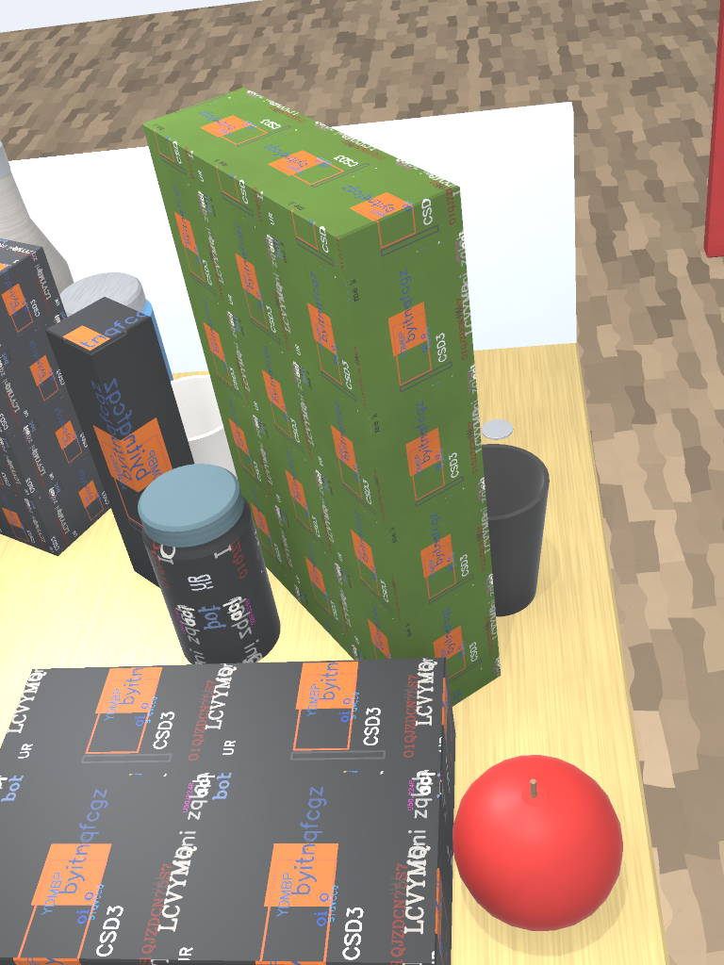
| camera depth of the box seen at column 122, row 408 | 61.0 centimetres |
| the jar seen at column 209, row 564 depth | 58.3 centimetres |
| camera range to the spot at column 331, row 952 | 43.7 centimetres |
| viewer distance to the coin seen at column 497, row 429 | 78.6 centimetres |
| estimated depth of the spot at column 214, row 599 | 59.9 centimetres |
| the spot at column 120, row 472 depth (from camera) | 64.5 centimetres |
